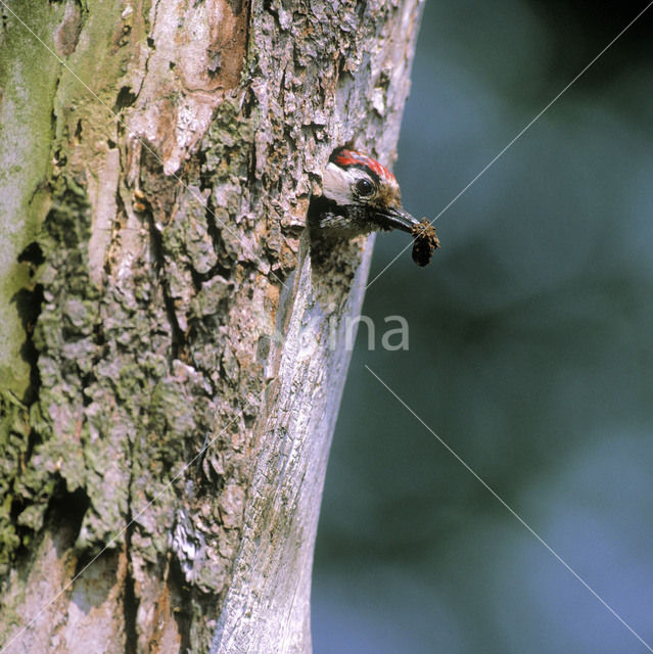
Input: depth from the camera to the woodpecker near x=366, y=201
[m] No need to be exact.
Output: approximately 0.36 m
